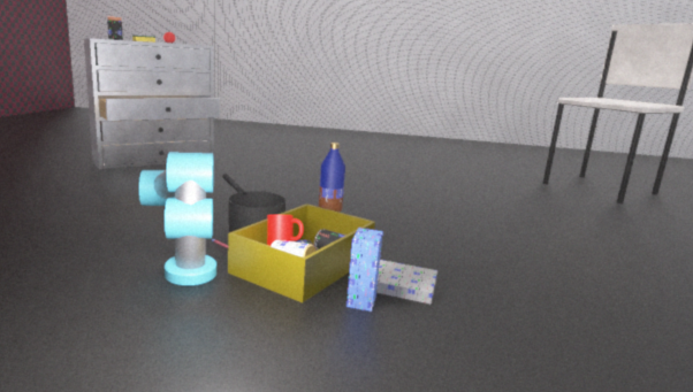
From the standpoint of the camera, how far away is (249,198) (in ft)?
5.660

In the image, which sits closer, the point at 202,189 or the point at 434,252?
the point at 202,189

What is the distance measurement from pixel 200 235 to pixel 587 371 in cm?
94.3

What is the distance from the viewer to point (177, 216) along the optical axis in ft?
3.912

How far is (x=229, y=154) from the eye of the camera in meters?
2.837

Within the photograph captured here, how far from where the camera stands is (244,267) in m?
1.289

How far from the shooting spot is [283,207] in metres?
1.621

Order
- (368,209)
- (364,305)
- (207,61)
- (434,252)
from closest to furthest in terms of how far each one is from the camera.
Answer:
1. (364,305)
2. (434,252)
3. (368,209)
4. (207,61)

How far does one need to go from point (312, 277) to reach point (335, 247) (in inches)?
4.63

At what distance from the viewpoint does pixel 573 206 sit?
230.4cm

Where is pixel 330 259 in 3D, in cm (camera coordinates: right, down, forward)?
(-4.4, 17.2, 129.1)

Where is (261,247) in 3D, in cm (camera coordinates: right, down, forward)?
(-22.4, 13.7, 124.1)

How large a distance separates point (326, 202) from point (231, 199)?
33.5 cm

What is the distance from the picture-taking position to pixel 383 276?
4.352ft

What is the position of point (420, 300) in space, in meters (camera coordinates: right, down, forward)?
(0.192, 0.275, 1.272)

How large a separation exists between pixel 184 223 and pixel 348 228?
0.542m

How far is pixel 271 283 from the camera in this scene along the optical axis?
4.101 feet

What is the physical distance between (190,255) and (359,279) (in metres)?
0.453

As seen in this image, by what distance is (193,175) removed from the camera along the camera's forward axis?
4.022 ft

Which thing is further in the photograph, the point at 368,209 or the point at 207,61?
the point at 207,61

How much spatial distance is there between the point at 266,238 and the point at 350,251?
0.262 m

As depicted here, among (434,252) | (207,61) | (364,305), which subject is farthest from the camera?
(207,61)

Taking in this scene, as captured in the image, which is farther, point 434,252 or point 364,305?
point 434,252
